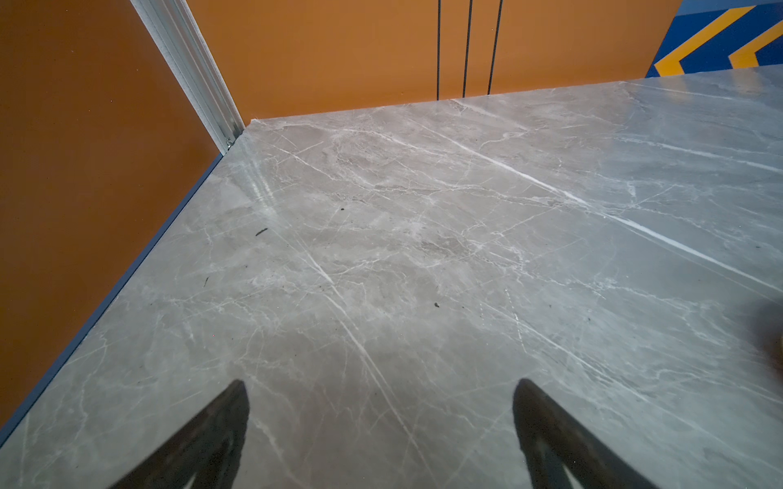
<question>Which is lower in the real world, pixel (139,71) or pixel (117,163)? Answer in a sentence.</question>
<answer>Of pixel (139,71) and pixel (117,163), pixel (117,163) is lower.</answer>
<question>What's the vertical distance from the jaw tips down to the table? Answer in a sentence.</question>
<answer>The tool tip's height over the table is 6.7 centimeters.</answer>
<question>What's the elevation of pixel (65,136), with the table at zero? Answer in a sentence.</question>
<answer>Pixel (65,136) is 8.4 centimeters above the table.</answer>
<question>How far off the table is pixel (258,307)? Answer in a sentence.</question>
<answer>Pixel (258,307) is 0.0 centimeters above the table.</answer>
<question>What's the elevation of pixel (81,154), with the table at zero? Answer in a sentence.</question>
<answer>Measured up from the table, pixel (81,154) is at 6.7 centimeters.</answer>
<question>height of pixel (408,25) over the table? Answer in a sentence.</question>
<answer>Relative to the table, the height of pixel (408,25) is 7.9 centimeters.</answer>
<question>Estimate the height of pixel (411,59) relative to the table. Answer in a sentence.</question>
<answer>Relative to the table, the height of pixel (411,59) is 4.3 centimeters.</answer>
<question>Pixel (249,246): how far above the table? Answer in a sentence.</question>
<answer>Measured up from the table, pixel (249,246) is at 0.0 centimeters.</answer>
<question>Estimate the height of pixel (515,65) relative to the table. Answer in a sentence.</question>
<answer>Pixel (515,65) is 2.0 centimeters above the table.</answer>
